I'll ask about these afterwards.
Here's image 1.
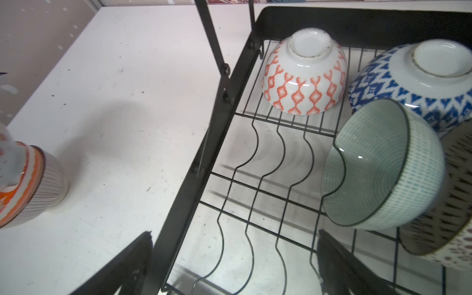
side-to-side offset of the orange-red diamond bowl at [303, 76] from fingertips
0.080 meters to the right.
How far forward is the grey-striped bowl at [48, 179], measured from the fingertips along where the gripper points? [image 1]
~0.130 meters.
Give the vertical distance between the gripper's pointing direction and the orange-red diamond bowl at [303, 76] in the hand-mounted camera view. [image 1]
0.069 meters up.
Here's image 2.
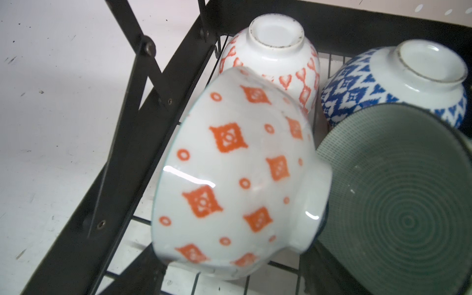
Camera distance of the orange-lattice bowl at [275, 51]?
~0.138 meters.
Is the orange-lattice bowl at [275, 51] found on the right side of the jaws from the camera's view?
Yes.
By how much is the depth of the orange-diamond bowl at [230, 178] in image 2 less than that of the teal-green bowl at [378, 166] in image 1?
0.102 meters.
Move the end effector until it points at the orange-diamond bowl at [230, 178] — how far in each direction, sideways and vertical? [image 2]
0.002 meters to the left; 0.051 meters up.
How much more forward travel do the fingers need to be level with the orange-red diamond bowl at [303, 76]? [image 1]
~0.146 meters.
